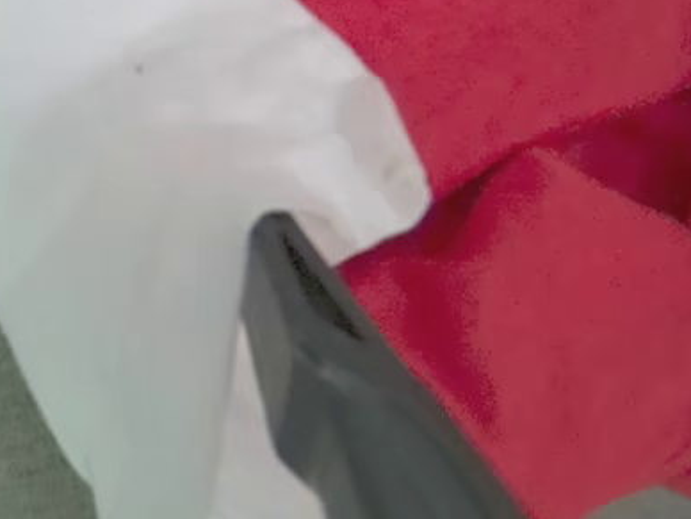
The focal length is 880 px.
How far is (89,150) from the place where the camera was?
12.5 centimetres

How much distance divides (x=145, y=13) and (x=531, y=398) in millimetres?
81

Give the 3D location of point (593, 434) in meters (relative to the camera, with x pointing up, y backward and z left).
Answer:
(-0.025, -0.152, -0.035)

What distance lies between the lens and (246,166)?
123 mm

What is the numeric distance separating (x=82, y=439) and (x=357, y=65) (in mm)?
69

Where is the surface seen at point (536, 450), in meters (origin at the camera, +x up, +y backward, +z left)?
(-0.027, -0.149, -0.026)

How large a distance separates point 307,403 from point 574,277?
0.08 m

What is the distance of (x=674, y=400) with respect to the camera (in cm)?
15.6

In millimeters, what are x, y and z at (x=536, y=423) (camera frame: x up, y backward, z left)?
(-23, -149, -26)

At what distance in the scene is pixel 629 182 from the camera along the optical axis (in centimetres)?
17.6

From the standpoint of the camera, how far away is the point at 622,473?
0.16m

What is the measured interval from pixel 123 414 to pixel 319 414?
0.159ft

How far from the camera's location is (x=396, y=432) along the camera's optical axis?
0.08m

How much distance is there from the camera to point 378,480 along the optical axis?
77 millimetres

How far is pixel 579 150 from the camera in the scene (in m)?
0.17

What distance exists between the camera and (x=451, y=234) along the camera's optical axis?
0.519ft

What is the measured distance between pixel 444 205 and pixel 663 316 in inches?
1.39

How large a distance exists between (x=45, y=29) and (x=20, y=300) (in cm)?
4.2
